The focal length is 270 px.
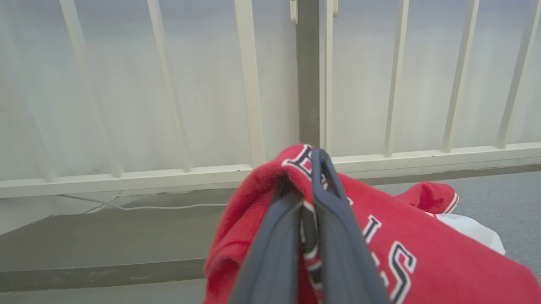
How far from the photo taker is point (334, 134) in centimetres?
103.3

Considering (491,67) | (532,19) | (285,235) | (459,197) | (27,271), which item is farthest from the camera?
(491,67)

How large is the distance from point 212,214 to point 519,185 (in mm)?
812

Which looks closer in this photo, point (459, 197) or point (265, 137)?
point (459, 197)

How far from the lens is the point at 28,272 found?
2.520ft

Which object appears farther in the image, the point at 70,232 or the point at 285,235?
the point at 70,232

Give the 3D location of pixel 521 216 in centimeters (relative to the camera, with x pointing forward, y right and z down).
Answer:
(36.7, 37.9, 10.0)

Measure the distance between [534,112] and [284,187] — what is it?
124.9 centimetres

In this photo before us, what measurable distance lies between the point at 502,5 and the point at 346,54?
0.55m

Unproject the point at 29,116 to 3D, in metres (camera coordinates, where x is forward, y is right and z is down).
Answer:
(0.741, -0.627, -0.094)

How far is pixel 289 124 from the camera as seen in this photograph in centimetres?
101.9

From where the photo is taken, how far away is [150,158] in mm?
1070

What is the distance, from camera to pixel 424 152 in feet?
2.63

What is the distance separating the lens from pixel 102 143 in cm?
76.9

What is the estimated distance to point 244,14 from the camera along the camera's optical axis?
625mm

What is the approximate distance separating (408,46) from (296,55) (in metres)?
0.40

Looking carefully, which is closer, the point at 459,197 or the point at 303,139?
the point at 459,197

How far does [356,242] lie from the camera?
0.06m

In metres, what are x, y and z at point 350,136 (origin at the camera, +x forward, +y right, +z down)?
(1.036, 0.317, -0.062)

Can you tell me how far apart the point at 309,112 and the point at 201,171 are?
1.327ft

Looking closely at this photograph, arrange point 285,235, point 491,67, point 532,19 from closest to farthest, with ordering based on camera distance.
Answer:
point 285,235 → point 532,19 → point 491,67

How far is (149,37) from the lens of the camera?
2.874 feet

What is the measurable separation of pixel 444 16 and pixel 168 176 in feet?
3.40
